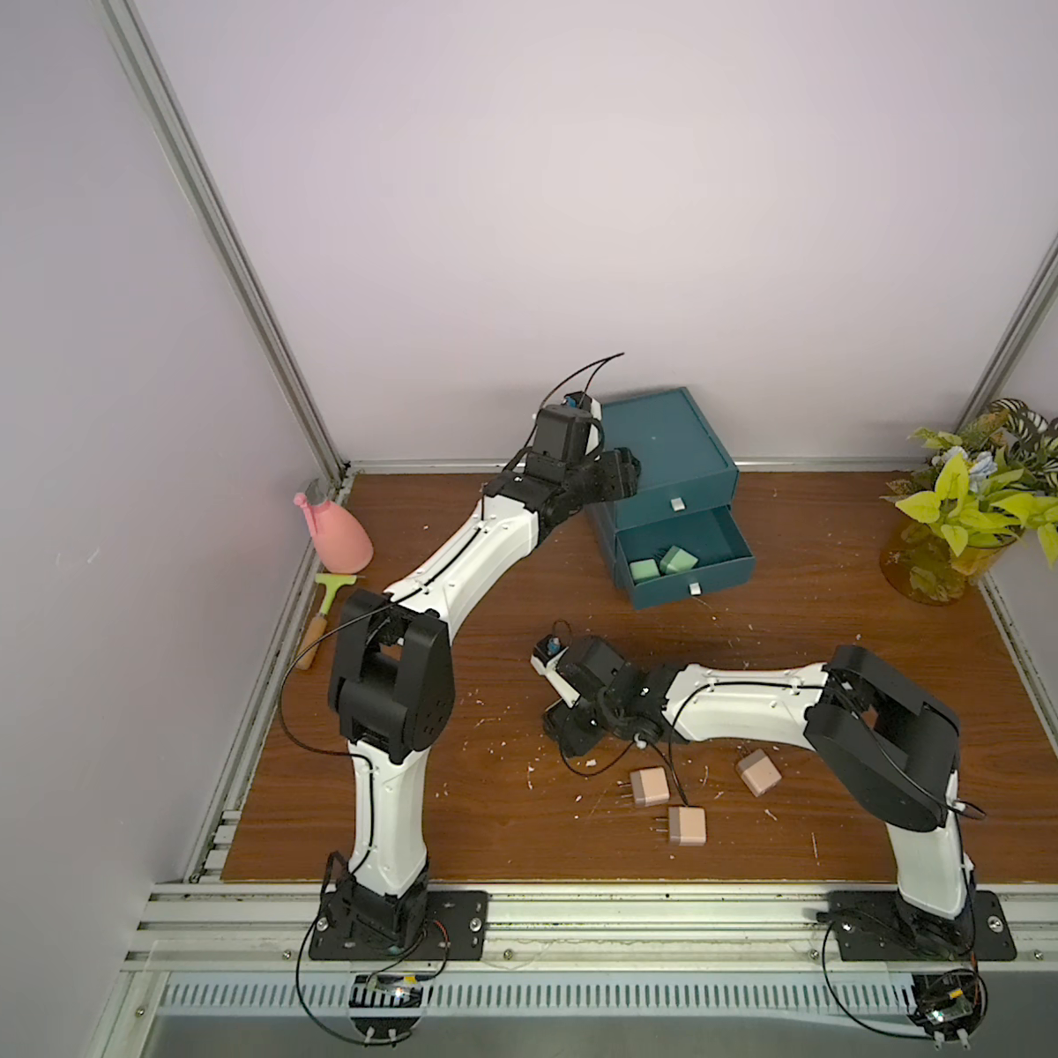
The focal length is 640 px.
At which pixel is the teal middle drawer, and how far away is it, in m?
(726, 565), 0.901 m
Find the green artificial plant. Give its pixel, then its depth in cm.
(1017, 468), 86.9 cm
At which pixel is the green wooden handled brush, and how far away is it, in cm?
(328, 579), 108.1 cm
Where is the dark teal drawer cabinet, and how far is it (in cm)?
(678, 531), 91.8 cm
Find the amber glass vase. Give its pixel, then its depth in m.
(944, 547), 0.799 m
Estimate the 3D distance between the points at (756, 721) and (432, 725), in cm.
28.5
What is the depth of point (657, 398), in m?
1.038
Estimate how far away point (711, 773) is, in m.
0.865
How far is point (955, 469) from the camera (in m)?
0.844
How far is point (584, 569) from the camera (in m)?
1.091
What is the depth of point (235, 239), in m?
0.917
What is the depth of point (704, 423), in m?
0.987
